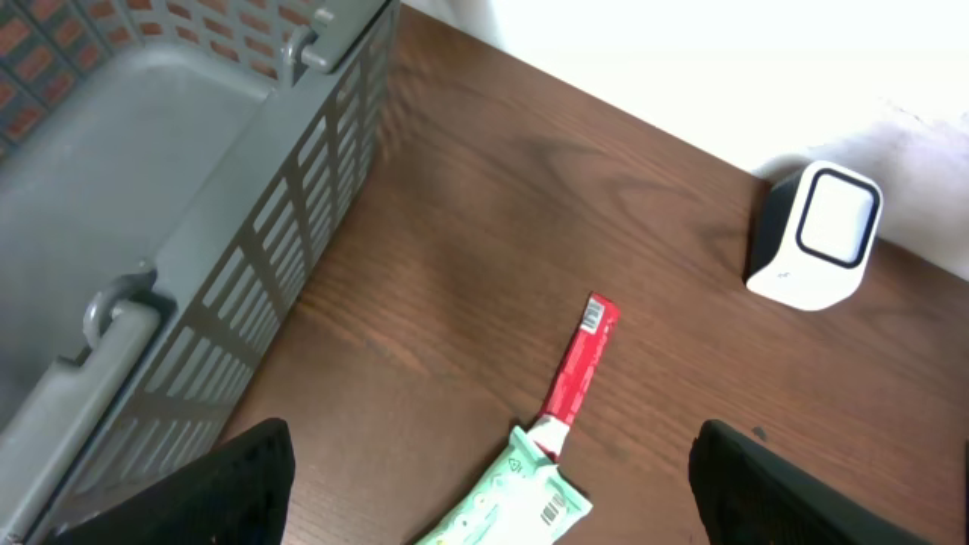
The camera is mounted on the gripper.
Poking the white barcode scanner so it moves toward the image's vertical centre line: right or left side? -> right
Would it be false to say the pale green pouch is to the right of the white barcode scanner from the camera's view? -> yes
